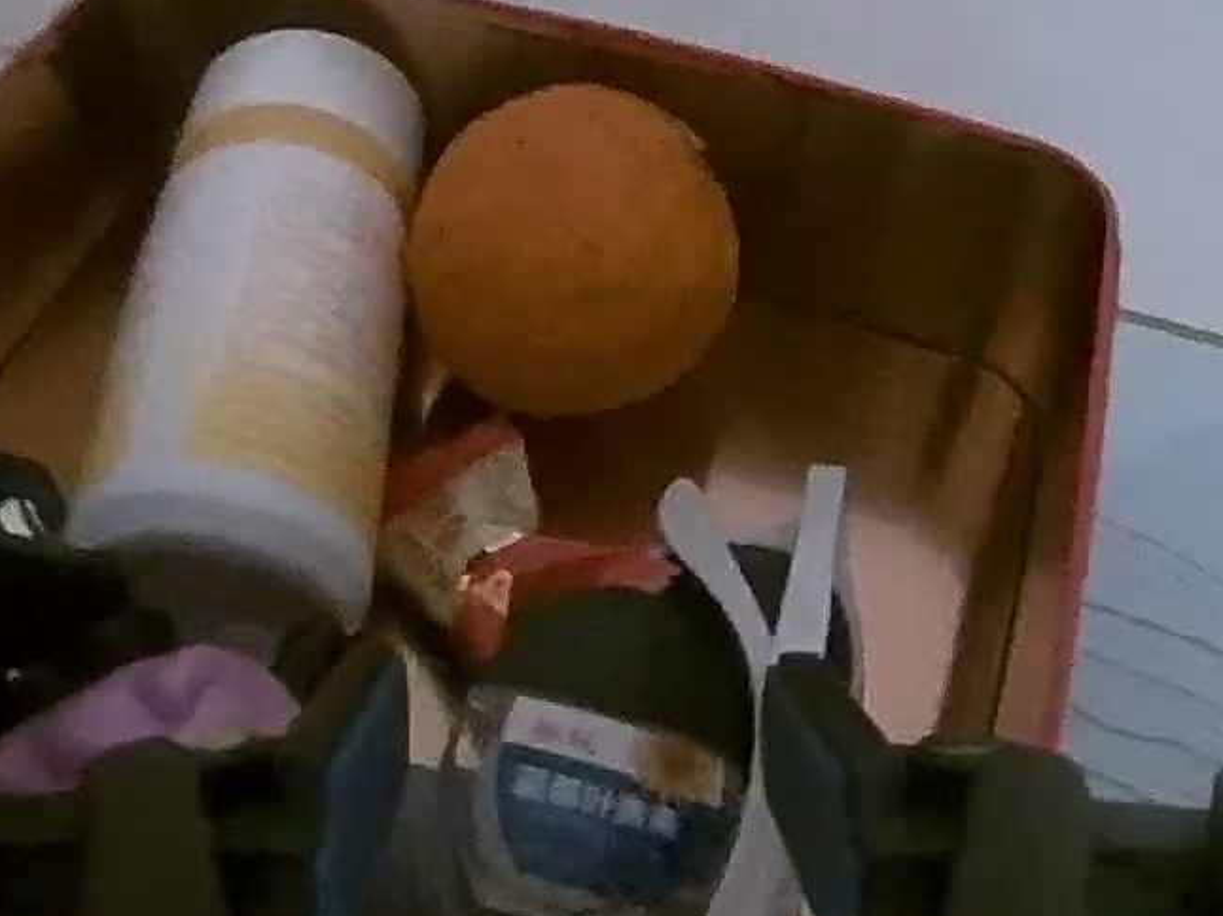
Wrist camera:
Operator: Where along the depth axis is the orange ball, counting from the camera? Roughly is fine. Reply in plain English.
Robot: Roughly 211mm from the viewpoint.
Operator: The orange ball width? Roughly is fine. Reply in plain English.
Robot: About 51mm.
